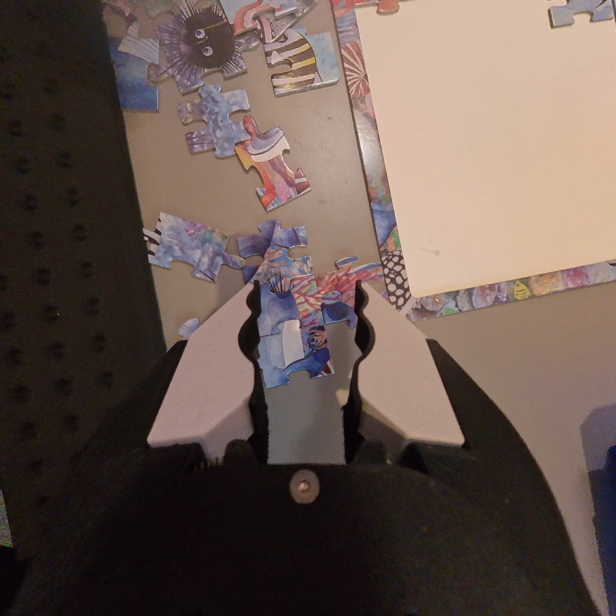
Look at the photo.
The distance from the camera to point 435,106 comes out to 7.1 inches.
The distance of point 513,170 from point 60,68 is about 11.6 inches.
Along the camera's viewing axis, point 32,331 is 5.8 inches out.
The distance from the camera to point 513,170 exceeds that to point 60,68 by 1.3 inches.
For point 392,72 versus point 87,412, the deeper object is point 392,72.
